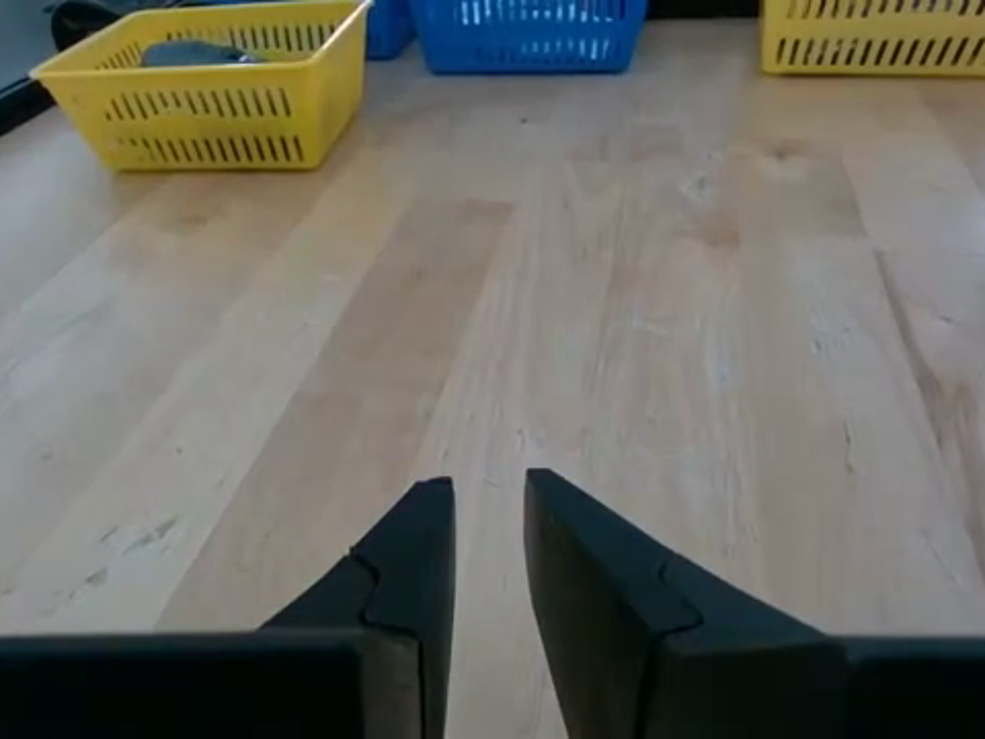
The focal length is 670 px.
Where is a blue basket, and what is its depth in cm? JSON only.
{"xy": [509, 37], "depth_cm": 40.4}
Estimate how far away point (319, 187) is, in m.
0.33
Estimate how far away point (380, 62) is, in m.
0.46
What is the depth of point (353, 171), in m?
0.34
